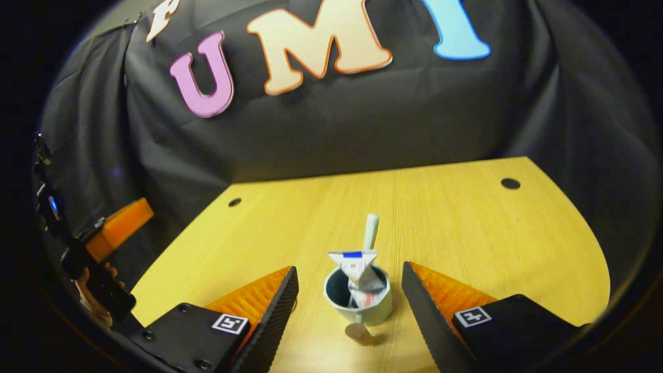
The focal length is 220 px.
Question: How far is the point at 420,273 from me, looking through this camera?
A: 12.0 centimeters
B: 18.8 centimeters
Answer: A

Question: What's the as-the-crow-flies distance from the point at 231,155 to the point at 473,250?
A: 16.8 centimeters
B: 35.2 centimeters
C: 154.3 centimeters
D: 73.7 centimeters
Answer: D

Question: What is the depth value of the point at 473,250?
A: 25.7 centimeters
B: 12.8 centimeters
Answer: A

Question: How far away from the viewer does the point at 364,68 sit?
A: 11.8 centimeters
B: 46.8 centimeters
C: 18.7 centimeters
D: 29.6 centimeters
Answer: B

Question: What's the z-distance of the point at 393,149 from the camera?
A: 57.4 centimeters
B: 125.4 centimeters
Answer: A

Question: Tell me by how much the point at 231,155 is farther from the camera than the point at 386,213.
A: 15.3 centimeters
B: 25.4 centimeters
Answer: B

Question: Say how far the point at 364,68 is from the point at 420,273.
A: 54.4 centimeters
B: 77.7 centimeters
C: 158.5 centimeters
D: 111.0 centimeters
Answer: A

